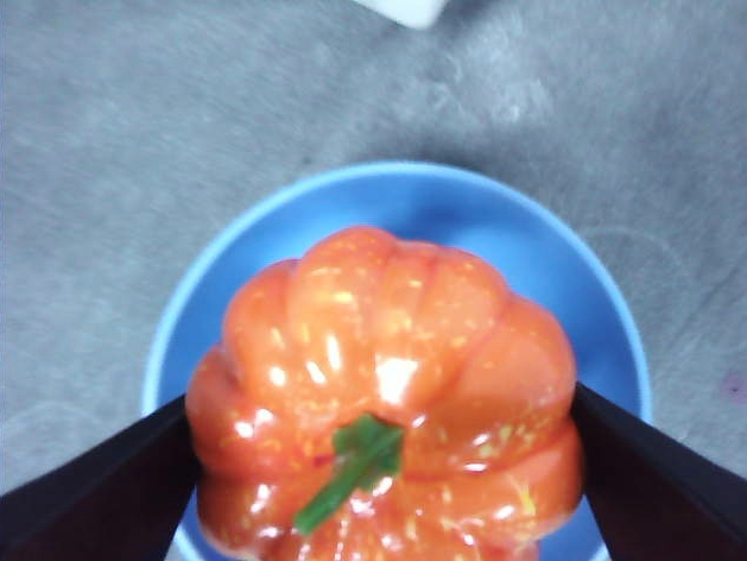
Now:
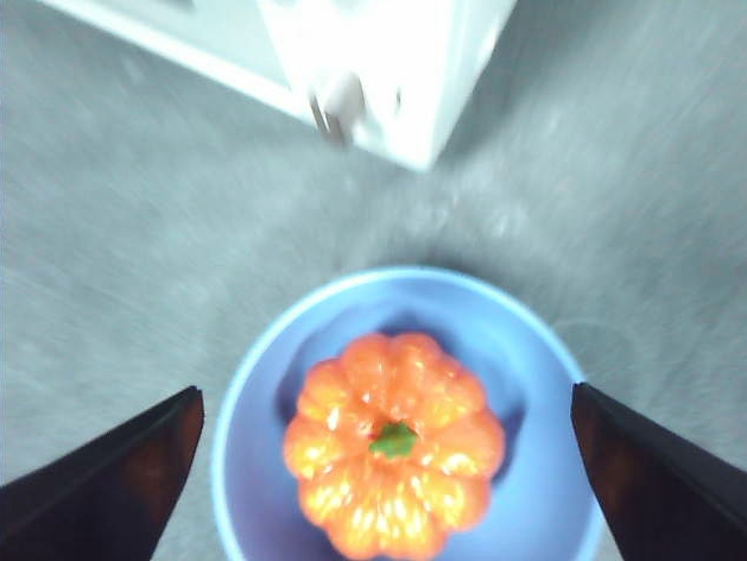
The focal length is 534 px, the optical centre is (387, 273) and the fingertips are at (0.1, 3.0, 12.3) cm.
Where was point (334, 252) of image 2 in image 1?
[302, 141]
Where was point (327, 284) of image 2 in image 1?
[294, 183]
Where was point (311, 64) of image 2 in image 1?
out of view
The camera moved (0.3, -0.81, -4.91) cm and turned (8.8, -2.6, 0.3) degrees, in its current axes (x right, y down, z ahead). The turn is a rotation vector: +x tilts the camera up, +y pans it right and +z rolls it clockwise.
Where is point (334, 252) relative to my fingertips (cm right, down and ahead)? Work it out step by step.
Same point in image 1: (302, 141)
Lens distortion: small
With the camera's turn undone = (302, 141) rotated by (-8.8, 2.6, -0.3) degrees = (328, 226)
Shift in y = 226 - 252 = -26 px
Pixels from centre = 226 - 273 = -47 px
Depth = (focal length × move down - pixels from centre × move ahead) / shift = (534 × (-0.81) - (-47) × (-4.91)) / (-26) = (-432.54 - 230.77) / (-26) = -663.31 / (-26) = 25.5 cm
Right of the camera = (x - centre x) × depth / focal length = (334 - 387) × 25.5 / 534 = -2.5 cm
Down from the camera = (y - centre y) × depth / focal length = (252 - 273) × 25.5 / 534 = -1.0 cm
From the fingertips = (right, down, depth) - fingertips = (-2.5, -1.0, 25.5) - (0.1, 3.0, 12.3) = (-2.6, -4.0, 13.2) cm
Between the fingers? no
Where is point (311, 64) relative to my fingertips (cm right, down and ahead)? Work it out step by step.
Same point in image 1: out of view, so can't triangulate
Depth ≈ 18.1 cm
Right of the camera = (x - centre x) × depth / focal length = (311 - 387) × 18.1 / 534 = -2.6 cm
Down from the camera = (y - centre y) × depth / focal length = (64 - 273) × 18.1 / 534 = -7.1 cm
From the fingertips = (right, down, depth) - fingertips = (-2.6, -7.1, 18.1) - (0.1, 3.0, 12.3) = (-2.7, -10.1, 5.8) cm
Between the fingers? no
